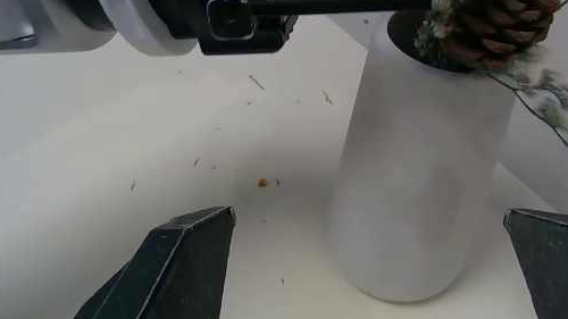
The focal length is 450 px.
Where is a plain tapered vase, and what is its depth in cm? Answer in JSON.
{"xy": [420, 191], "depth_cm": 19.9}
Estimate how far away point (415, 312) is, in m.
0.253
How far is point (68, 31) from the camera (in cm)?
14.3
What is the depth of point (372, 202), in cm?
21.3
